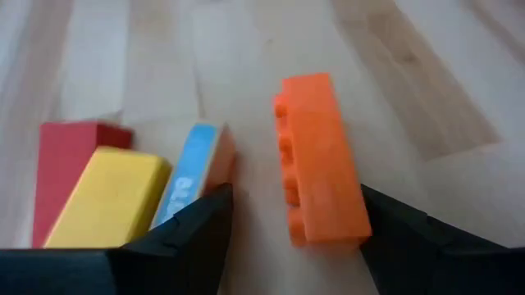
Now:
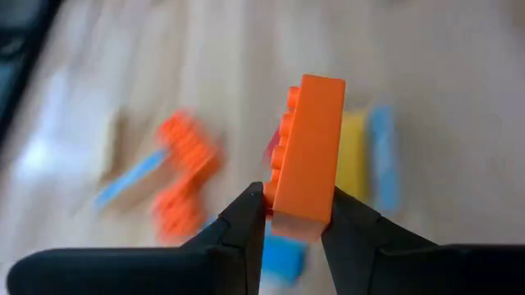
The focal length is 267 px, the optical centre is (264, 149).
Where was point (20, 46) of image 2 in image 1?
out of view
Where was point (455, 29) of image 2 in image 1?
[284, 28]
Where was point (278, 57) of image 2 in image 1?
[59, 66]
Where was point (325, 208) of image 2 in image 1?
on the gripper
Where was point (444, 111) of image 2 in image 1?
[266, 130]
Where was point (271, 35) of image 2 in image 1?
[59, 38]
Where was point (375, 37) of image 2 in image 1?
[190, 38]
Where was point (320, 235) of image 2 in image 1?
on the gripper
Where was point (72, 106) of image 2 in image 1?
out of view
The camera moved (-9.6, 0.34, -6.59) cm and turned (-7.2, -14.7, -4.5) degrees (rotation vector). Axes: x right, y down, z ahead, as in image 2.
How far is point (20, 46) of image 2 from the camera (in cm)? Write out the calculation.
In image 1: out of view, so can't triangulate
Depth by eye ≈ 38.1 cm
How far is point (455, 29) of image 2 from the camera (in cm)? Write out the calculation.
In image 1: (284, 28)
Lens distortion: small
With the camera's turn undone = (284, 28) rotated by (7.2, 14.7, 4.5) degrees = (373, -19)
Parallax in x = 373 - 455 = -82 px
Pixels from centre = 373 - 264 = 109 px
Depth = (focal length * move right - pixels from centre * move ahead) / parallax = (267 * (-9.6) - 109 * (-6.59)) / (-82) = (-2563.2 - (-718.31)) / (-82) = -1844.89 / (-82) = 22.5 cm
